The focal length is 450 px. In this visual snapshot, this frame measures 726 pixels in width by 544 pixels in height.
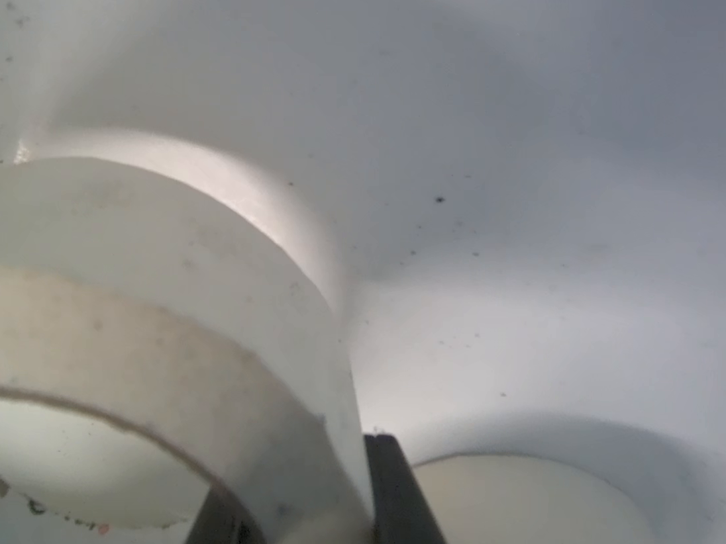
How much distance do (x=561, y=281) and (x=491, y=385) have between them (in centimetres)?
3.6

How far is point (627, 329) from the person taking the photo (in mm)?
132

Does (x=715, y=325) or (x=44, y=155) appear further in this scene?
(x=715, y=325)

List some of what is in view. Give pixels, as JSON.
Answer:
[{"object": "roll", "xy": [1, 336]}]

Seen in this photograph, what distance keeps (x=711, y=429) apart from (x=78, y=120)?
190 mm

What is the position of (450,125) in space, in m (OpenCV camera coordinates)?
(0.019, -0.031, 0.100)

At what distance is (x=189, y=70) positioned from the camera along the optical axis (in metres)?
0.089

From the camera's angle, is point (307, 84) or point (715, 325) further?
point (715, 325)

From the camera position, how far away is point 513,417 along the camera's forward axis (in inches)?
5.81

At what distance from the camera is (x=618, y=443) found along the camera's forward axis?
15.4cm

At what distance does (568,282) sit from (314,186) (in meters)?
0.069

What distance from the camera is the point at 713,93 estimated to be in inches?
4.02

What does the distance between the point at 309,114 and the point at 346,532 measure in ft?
0.242

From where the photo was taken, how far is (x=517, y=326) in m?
0.130

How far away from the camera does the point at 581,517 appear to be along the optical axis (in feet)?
0.458

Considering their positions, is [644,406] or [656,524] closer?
[644,406]

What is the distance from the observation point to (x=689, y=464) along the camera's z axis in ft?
0.522

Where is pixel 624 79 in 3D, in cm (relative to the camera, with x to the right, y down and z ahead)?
(5.3, -3.8, 9.9)
